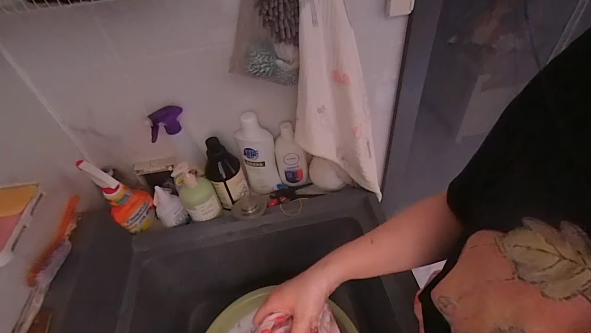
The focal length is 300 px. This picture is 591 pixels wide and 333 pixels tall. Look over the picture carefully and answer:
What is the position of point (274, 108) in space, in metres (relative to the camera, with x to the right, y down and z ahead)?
(-0.048, -0.131, 0.676)

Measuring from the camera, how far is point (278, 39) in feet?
1.662

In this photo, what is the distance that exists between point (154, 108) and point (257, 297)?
0.487 metres

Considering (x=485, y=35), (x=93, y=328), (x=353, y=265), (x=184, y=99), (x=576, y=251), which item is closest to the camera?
(x=576, y=251)

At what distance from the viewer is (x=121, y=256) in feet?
2.122

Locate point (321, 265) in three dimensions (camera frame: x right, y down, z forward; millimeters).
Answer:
(36, 138, 419)

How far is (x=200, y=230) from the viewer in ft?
2.319

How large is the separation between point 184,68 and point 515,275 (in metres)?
0.607

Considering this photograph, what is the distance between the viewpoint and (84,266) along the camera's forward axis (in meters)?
0.577

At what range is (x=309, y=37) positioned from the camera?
50.1 centimetres

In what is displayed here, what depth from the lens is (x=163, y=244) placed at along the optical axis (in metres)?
0.695

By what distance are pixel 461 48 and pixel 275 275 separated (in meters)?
1.598

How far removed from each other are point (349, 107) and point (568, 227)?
42.8 centimetres

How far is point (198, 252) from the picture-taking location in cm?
70.1

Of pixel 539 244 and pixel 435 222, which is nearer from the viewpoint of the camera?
pixel 539 244

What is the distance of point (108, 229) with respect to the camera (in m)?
0.644

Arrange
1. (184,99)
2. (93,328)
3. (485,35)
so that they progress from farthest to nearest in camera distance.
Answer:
(485,35), (184,99), (93,328)

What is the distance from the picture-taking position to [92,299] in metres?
0.567

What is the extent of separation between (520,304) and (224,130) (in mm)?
717

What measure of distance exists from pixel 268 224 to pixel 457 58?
4.993ft

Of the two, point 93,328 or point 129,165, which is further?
point 129,165

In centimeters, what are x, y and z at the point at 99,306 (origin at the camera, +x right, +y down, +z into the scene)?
(-37.3, 26.5, 57.4)
